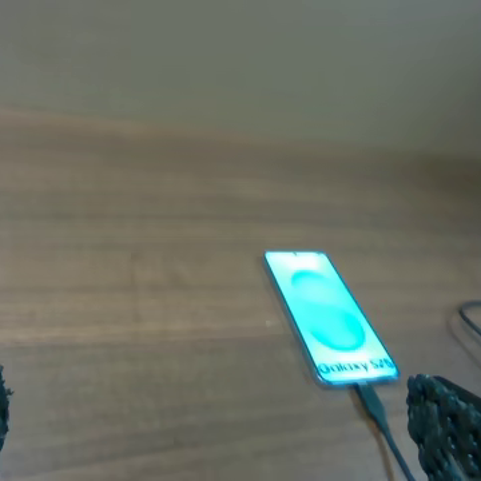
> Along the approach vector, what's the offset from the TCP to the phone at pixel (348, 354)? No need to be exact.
19 cm or so.
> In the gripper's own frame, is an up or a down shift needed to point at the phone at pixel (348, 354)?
In the end effector's frame, the vertical direction toward the phone at pixel (348, 354) is down.
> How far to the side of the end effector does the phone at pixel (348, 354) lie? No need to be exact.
Roughly 10 cm right for the phone at pixel (348, 354).
